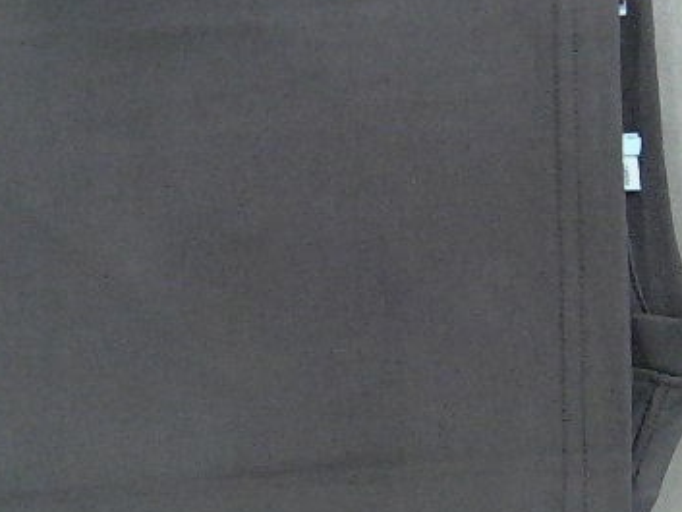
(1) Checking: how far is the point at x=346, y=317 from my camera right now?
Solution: 30 centimeters
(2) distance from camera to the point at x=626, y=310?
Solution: 29 centimeters
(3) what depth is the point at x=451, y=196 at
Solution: 30 centimeters
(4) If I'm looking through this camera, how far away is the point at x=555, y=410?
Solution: 29 centimeters
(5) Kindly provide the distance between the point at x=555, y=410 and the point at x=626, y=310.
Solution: 4 centimeters
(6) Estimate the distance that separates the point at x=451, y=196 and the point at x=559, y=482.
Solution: 10 centimeters
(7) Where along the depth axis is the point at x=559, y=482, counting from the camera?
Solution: 28 centimeters
